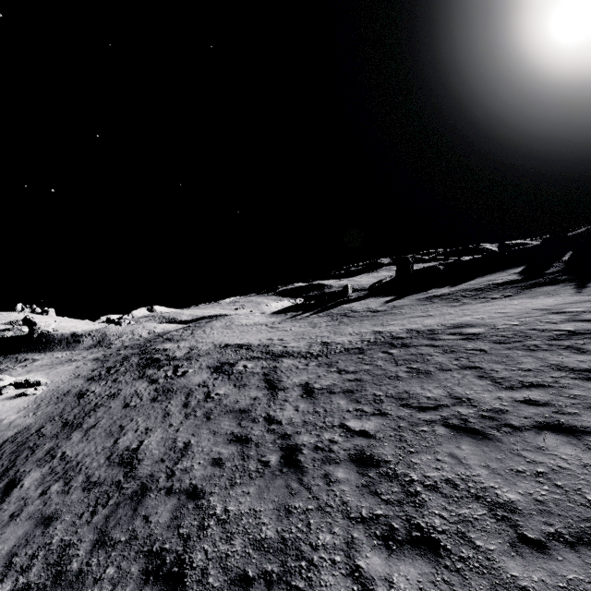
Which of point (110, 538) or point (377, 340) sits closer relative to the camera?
point (110, 538)

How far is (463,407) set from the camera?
7.68 metres

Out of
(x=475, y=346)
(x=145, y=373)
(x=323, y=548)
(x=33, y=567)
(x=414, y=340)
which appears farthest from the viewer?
(x=145, y=373)

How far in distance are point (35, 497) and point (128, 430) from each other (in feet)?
11.1

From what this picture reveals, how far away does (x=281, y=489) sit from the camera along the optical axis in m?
6.41

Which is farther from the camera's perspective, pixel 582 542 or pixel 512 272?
pixel 512 272

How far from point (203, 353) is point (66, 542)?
1731 cm

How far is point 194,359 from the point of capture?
72.9 feet

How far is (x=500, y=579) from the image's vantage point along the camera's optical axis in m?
3.67

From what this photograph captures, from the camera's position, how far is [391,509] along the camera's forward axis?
514 centimetres

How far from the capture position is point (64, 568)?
592cm

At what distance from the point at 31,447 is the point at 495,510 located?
55.6ft

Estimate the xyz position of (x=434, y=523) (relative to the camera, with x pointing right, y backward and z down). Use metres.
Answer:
(2.19, -4.66, 3.59)

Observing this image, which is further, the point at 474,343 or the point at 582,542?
the point at 474,343

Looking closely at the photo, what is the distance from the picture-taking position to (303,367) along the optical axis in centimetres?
1526

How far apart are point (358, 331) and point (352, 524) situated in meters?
17.0

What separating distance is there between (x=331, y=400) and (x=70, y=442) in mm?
11173

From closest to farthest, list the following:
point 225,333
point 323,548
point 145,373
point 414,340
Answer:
point 323,548
point 414,340
point 145,373
point 225,333

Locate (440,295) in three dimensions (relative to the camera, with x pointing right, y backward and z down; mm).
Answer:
(14970, -30609, 48)

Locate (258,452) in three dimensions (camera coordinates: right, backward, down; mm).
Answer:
(-1037, -8195, 4341)

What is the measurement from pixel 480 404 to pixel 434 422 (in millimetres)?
1374

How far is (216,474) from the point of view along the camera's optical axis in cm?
769

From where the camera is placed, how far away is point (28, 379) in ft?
72.6
